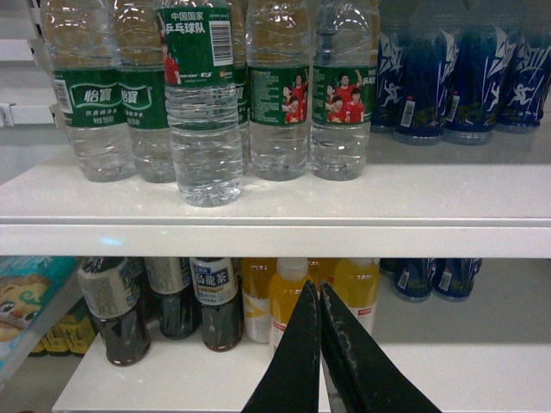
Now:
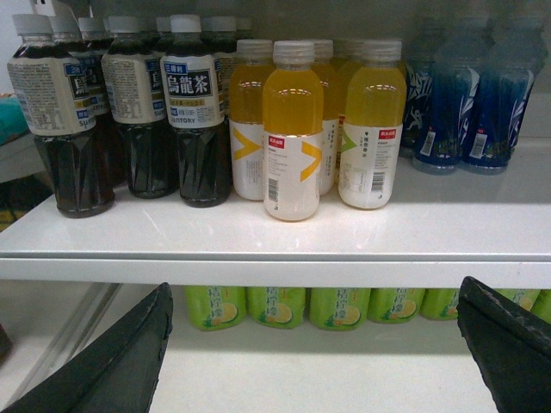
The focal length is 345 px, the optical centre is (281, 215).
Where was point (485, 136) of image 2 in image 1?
[450, 273]
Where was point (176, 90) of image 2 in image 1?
[202, 282]
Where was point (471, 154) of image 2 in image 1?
[439, 284]
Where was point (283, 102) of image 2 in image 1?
[284, 302]
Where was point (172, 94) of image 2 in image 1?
[199, 284]
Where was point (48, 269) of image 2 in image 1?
out of view
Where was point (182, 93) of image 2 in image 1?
[207, 284]
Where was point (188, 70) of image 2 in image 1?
[211, 272]
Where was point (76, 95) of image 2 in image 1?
[126, 287]
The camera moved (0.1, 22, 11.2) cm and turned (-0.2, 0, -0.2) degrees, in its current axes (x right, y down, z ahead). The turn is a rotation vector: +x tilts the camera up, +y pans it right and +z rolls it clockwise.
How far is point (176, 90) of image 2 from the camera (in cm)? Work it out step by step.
Same point in image 1: (202, 282)
Lens distortion: small
With the camera's turn undone = (202, 282) rotated by (0.2, 0, 0.2) degrees = (202, 280)
Disparity in y = 280 − 90 = 190 px
Pixels from centre = 280 − 215 = 65 px
Depth = (focal length × move down − pixels from centre × move ahead) ÷ disparity = (345 × 22 − 65 × 11.2) ÷ 190 = (7590 − 728) ÷ 190 = 6862 ÷ 190 = 36.1 cm
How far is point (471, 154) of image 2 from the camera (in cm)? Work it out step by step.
Same point in image 1: (439, 284)
Lens distortion: small
With the camera's turn undone = (439, 284) rotated by (0.2, 0, 0.2) degrees = (439, 283)
Disparity in y = 283 − 154 = 129 px
Pixels from centre = 283 − 215 = 68 px
Depth = (focal length × move down − pixels from centre × move ahead) ÷ disparity = (345 × 22 − 68 × 11.2) ÷ 129 = (7590 − 761.6) ÷ 129 = 6828.4 ÷ 129 = 52.9 cm
